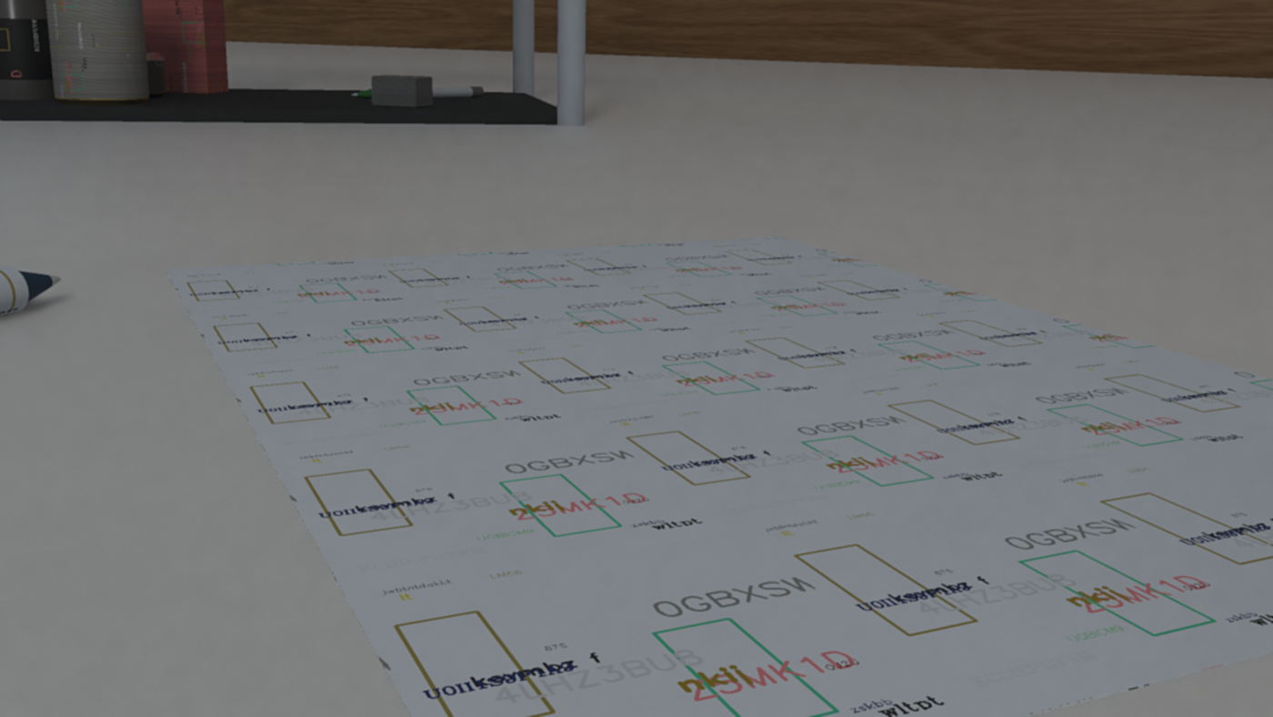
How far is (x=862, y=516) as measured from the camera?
0.194 m

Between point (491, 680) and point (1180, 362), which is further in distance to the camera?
point (1180, 362)

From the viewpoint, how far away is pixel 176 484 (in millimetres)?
201

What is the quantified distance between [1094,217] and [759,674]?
432mm

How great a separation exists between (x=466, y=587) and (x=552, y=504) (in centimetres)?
3.2

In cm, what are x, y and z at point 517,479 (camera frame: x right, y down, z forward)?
(-1.9, 2.0, 20.6)

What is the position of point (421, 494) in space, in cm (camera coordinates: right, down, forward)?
(-3.4, 2.1, 19.8)

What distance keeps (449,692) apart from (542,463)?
77 mm

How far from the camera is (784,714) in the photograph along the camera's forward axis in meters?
0.137

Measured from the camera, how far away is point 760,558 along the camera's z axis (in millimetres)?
177

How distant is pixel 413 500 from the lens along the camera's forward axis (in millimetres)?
196

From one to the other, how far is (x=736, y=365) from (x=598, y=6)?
3585 millimetres

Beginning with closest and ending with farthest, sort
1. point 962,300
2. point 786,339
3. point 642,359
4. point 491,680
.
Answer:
1. point 491,680
2. point 642,359
3. point 786,339
4. point 962,300

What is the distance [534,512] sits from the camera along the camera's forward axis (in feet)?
0.630

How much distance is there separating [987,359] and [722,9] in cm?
334.8

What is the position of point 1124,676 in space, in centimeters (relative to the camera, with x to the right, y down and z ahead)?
(5.6, 3.7, 14.7)

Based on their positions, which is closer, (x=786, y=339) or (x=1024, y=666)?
(x=1024, y=666)

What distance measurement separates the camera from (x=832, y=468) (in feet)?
0.705

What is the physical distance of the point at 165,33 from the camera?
1.097 meters

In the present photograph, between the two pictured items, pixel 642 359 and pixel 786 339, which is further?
pixel 786 339

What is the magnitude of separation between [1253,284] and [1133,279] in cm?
3.6

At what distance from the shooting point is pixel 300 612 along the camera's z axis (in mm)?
158

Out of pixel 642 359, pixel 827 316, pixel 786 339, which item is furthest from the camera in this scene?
pixel 827 316
